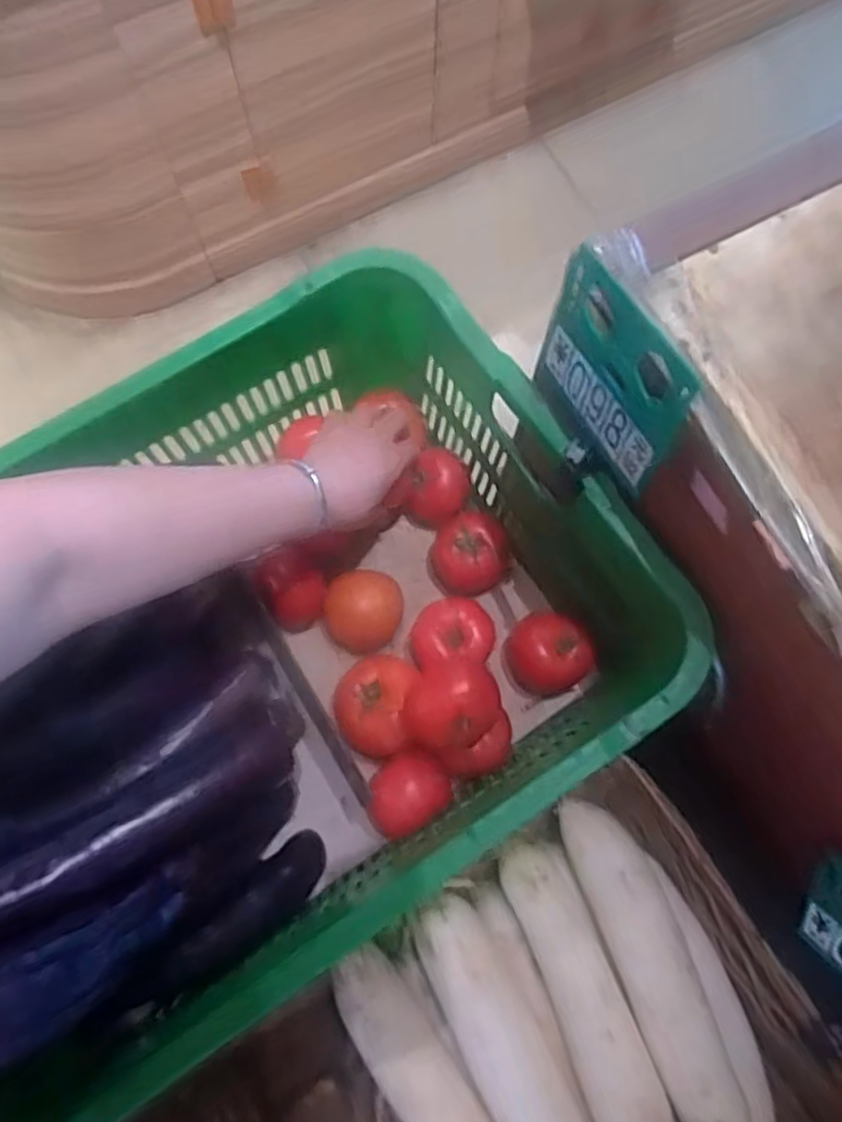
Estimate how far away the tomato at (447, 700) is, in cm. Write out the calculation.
Edge pixels: (404, 708), (502, 707)
True size ≈ 7.7 cm
Apparent size = sqrt((502 - 404)^2 + (708 - 707)^2) = 98 px
Focal length ≈ 700 px
Distance from the camera = focal length * true size / apparent size = 700 * 7.7 / 98 = 55.0 cm
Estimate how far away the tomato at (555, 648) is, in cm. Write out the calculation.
Edge pixels: (503, 654), (595, 654)
True size ≈ 8.0 cm
Apparent size = 595 - 503 = 92 px
Distance from the camera = focal length * true size / apparent size = 700 * 8.0 / 92 = 60.9 cm
